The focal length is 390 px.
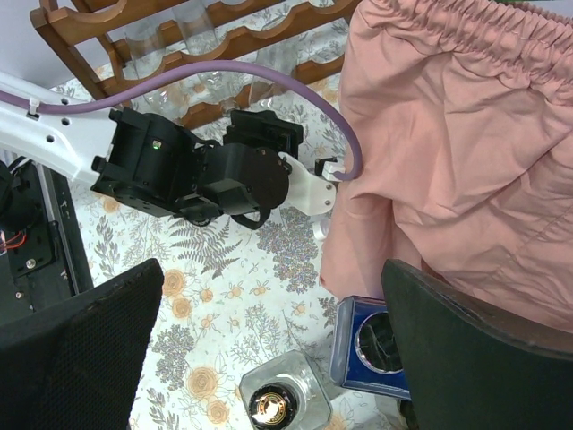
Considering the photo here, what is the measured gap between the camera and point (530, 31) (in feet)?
0.614

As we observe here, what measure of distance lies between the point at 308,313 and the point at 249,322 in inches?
3.25

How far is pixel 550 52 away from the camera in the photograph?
0.190 meters

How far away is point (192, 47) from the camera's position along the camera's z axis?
2.345 feet

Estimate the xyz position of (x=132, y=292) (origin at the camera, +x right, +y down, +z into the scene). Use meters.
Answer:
(-0.047, 0.024, 0.116)

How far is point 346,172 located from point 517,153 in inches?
4.62

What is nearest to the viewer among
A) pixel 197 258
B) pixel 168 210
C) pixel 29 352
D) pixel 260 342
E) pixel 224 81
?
pixel 29 352

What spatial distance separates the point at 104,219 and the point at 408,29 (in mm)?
550

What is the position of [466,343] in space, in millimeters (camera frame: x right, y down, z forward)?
(40, 29, 87)

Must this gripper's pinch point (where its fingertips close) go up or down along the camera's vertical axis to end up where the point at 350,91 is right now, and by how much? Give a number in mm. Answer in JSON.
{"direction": "up", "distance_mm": 101}

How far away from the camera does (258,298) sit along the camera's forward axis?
1.785ft

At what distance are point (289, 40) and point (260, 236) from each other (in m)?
0.368

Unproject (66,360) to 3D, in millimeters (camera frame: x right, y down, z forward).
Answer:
(-47, 31, 80)

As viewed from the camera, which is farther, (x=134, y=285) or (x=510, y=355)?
(x=134, y=285)

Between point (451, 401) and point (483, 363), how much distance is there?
2.1 centimetres

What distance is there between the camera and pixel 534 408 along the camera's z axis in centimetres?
6.5

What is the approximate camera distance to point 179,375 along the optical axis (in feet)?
1.690

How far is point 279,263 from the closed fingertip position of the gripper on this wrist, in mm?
415

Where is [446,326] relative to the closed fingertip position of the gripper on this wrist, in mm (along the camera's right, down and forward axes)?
(45, 8, -52)

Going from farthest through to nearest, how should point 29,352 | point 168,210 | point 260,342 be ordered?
1. point 260,342
2. point 168,210
3. point 29,352

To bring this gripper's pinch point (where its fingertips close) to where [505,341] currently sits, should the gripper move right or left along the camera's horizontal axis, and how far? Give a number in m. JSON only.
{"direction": "right", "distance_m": 0.046}

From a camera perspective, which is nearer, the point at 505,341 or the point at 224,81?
the point at 505,341

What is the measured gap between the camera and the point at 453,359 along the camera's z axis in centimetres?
9.4

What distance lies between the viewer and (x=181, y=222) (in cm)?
59.8

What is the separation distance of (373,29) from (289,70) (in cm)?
48.7

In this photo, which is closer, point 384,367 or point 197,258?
point 384,367

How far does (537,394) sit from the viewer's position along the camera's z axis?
0.064 metres
